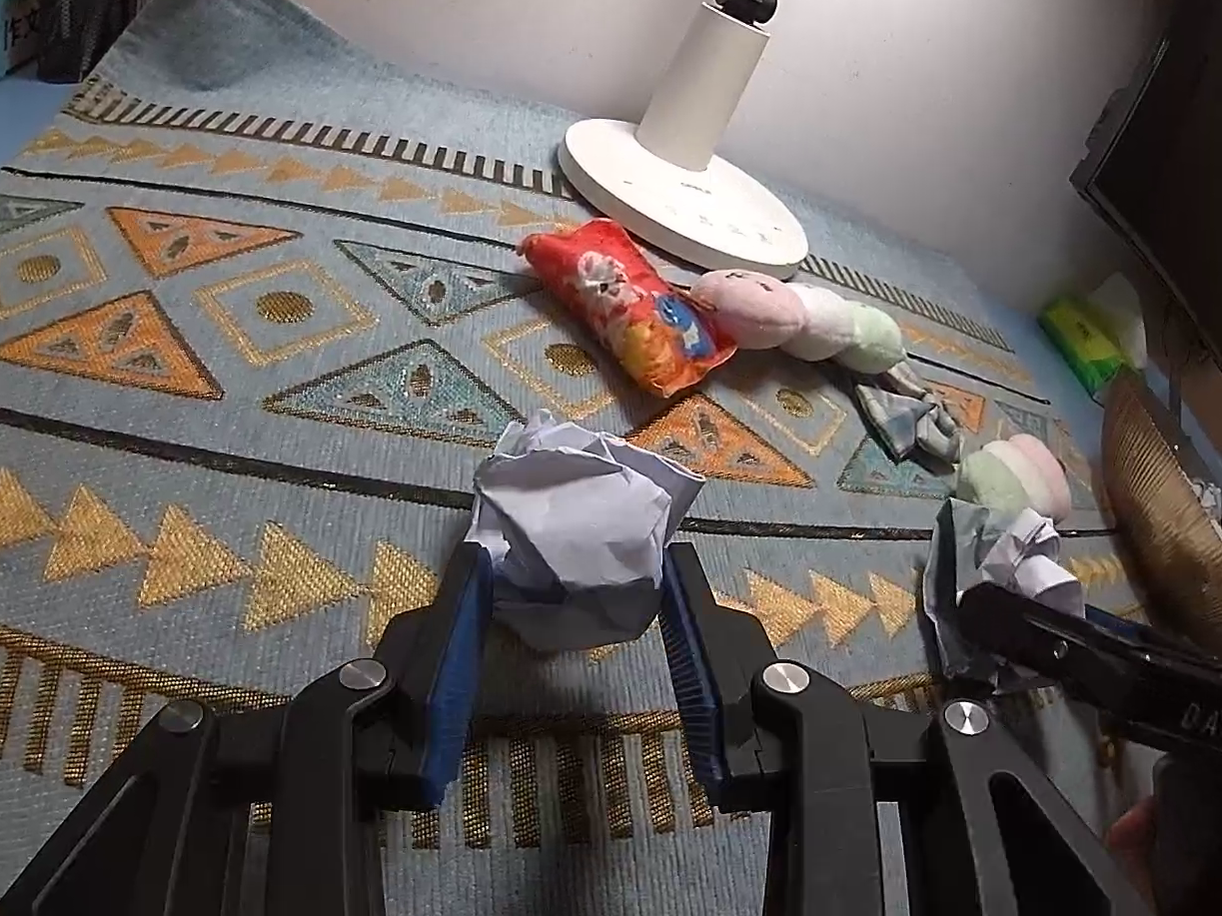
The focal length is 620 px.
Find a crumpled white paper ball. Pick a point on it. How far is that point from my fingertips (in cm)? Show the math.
Where the fingertips would meet: at (567, 563), depth ≈ 13.1 cm
Crumpled white paper ball: at (576, 535), depth ≈ 10.5 cm
Ahead = object depth - fingertip depth = 10.5 - 13.1 = -2.6 cm
Right of the fingertips ≈ 0.2 cm
Down from the fingertips ≈ -1.2 cm
Straight-line distance = sqrt(ahead^2 + right^2 + down^2) = sqrt((-2.6)^2 + 0.2^2 + (-1.2)^2) = 2.9 cm
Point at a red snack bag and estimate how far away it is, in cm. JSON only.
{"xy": [635, 306], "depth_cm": 20.1}
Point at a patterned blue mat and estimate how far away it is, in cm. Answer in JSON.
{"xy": [76, 436], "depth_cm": 12.0}
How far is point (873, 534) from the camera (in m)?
0.199
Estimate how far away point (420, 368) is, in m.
0.181
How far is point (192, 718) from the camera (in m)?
0.061
